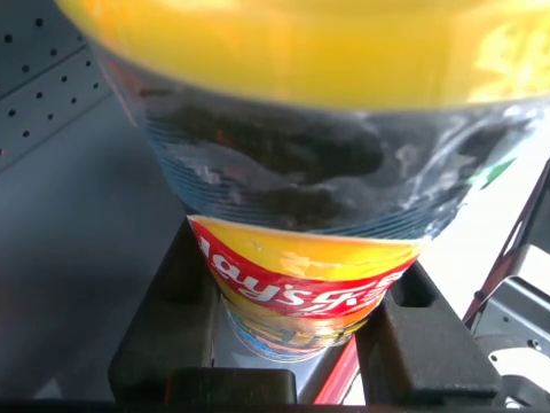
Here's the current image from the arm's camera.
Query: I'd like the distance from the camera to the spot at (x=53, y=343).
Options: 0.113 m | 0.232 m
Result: 0.232 m
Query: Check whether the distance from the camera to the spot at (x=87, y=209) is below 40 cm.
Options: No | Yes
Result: Yes
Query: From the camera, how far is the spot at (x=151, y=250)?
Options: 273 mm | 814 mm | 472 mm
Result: 273 mm
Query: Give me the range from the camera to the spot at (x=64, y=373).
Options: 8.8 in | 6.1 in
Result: 8.8 in
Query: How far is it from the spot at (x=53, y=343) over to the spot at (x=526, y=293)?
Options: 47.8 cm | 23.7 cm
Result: 47.8 cm
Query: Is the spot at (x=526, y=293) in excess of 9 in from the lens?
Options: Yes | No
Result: Yes
